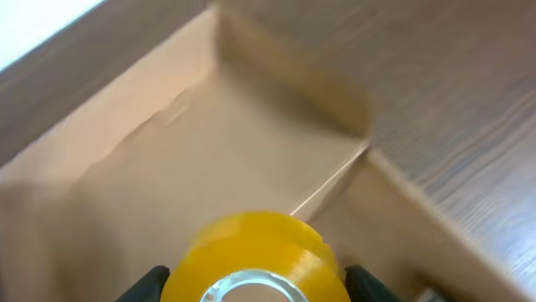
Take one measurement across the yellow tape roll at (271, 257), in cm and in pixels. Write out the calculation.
True span: about 4.5 cm
Edges: (170, 277), (342, 277)
Apparent span = 342 - 170 = 172 px
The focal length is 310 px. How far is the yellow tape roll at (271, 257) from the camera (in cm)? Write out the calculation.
Distance = focal length * true span / apparent span = 310 * 4.5 / 172 = 8.1 cm
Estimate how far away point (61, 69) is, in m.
0.347
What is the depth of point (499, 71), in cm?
29.3
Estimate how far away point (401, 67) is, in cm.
30.4
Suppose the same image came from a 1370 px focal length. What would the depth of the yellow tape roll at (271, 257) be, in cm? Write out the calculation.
Distance = focal length * true span / apparent span = 1370 * 4.5 / 172 = 35.8 cm
